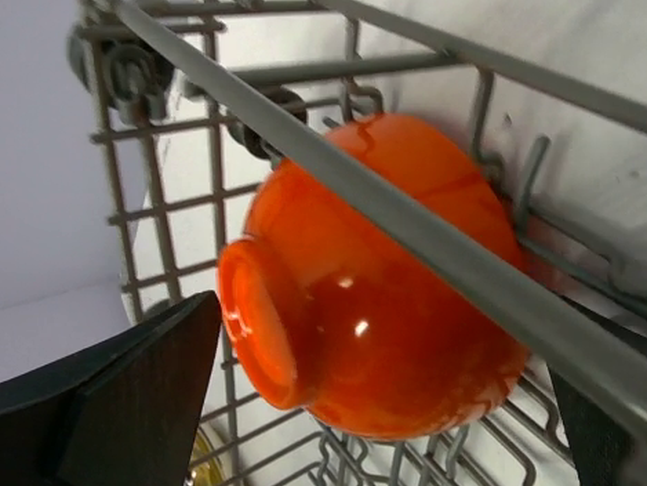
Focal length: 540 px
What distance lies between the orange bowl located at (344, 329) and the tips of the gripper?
19 mm.
